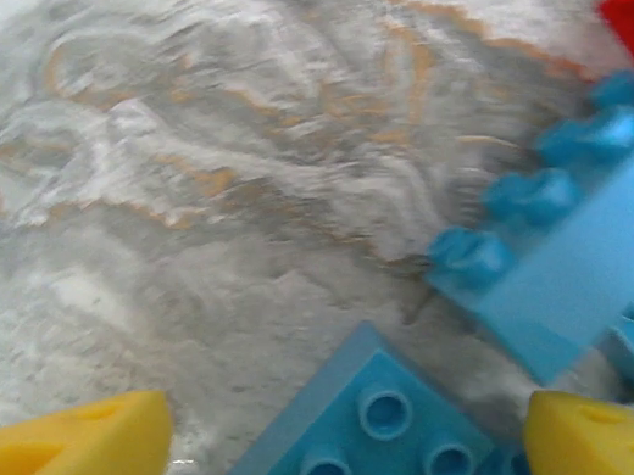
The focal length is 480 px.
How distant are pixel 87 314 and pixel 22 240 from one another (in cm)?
2.0

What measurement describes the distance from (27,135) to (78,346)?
4.5 centimetres

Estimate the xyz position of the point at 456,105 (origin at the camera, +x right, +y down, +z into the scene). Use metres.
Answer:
(0.030, -0.029, 0.103)

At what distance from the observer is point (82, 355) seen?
104 mm

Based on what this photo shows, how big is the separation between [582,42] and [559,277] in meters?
0.060

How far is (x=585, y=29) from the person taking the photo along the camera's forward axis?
0.102 metres

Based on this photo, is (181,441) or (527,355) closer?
(527,355)

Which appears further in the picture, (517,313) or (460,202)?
(460,202)

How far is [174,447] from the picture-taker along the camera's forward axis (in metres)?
0.107

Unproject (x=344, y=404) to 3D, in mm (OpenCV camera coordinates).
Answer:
(5, 32, 91)

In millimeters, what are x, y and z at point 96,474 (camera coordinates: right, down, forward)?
(-32, 34, 70)

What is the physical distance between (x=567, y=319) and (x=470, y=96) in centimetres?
5.2

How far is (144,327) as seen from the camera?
104 millimetres

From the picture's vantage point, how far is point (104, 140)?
0.100 m

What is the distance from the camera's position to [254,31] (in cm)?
9.9

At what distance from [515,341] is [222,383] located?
63 mm

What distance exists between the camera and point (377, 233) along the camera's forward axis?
0.104 metres

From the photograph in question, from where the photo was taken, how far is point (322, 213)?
103 millimetres

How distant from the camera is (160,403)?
91 millimetres

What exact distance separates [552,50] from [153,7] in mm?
85

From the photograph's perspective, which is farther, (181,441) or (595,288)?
(181,441)
